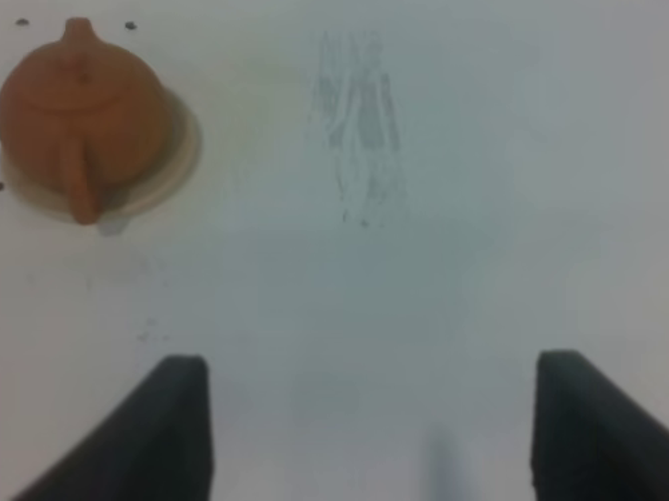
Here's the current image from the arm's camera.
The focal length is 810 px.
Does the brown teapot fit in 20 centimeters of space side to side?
yep
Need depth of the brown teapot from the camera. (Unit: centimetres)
41.2 centimeters
